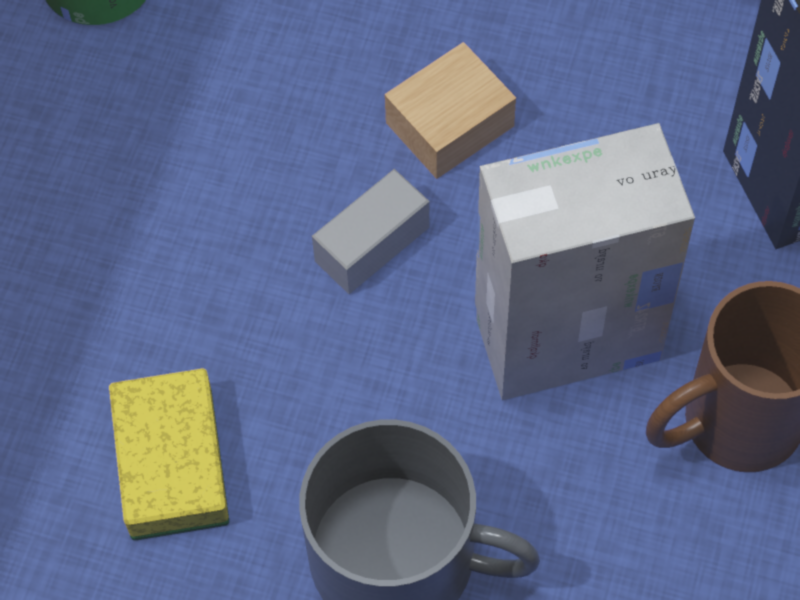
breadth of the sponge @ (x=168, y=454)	5.7 centimeters
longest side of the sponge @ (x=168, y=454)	8.9 centimeters
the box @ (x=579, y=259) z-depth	100.4 centimeters
